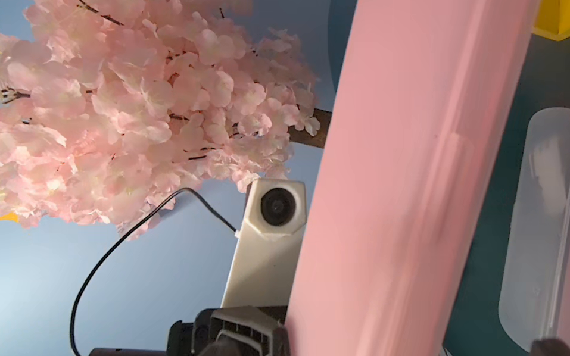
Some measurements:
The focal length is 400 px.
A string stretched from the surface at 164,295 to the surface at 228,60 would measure 45.0 cm.
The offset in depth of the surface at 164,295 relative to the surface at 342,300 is 63.3 cm.
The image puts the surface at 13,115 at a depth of 40.2 cm.
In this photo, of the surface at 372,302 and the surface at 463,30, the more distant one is the surface at 372,302.
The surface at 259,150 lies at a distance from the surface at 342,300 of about 38.0 cm.
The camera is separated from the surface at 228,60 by 46.2 cm.
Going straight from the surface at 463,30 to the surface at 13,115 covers 41.6 cm.
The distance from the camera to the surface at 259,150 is 50.3 cm.
